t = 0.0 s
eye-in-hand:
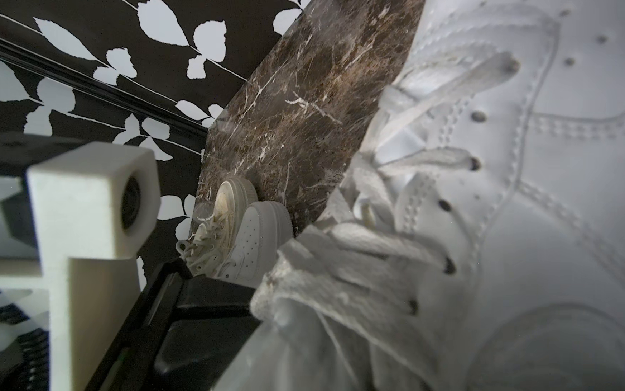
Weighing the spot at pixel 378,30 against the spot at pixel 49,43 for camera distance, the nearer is the spot at pixel 378,30.
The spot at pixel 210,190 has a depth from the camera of 632 mm.
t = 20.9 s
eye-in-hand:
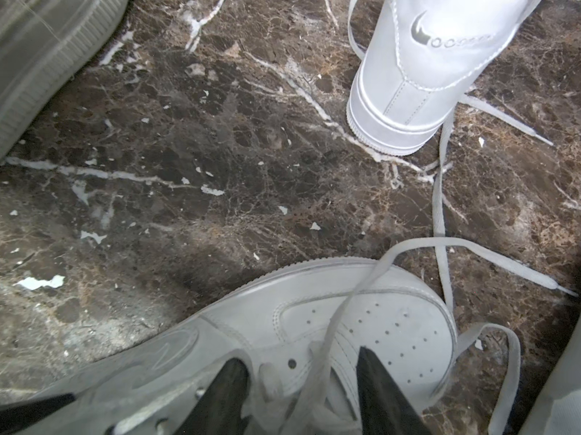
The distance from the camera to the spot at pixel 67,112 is 206 mm.
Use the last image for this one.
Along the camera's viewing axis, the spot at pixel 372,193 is 200 mm out.
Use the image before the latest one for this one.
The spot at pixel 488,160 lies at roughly 64 mm from the camera.
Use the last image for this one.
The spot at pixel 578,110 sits 218 mm from the camera.
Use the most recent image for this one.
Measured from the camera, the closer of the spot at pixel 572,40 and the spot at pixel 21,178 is the spot at pixel 21,178.
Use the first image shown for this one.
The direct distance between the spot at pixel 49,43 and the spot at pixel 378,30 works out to 769 mm.
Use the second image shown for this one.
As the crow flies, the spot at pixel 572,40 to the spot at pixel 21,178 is 501 mm.
